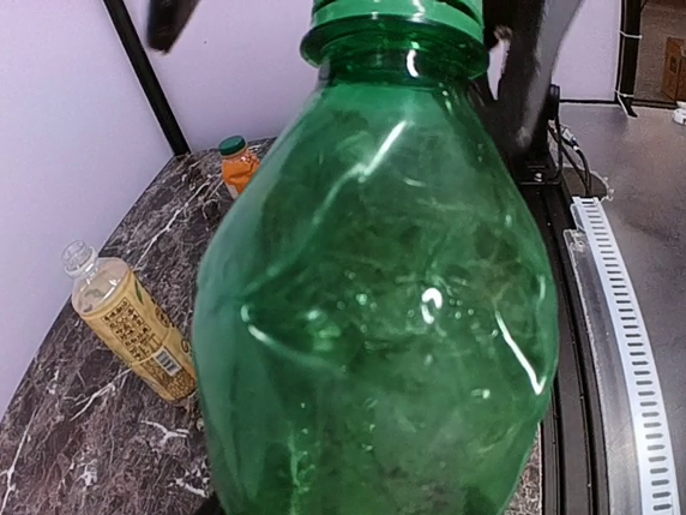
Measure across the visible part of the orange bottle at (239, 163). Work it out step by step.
Real size ≈ 5.6 cm
Opposite edges: (222, 172), (256, 155)
Size in pixels = sqrt((256 - 222)^2 + (172 - 155)^2) = 38 px
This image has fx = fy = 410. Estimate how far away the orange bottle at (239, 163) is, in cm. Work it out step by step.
Depth = focal length * real size / size in pixels = 410 * 5.6 / 38 = 60.4 cm
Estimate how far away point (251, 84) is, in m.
0.809
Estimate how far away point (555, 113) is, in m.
0.480
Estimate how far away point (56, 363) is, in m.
0.512
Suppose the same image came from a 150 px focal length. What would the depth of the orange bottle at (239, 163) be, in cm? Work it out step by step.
Depth = focal length * real size / size in pixels = 150 * 5.6 / 38 = 22.1 cm
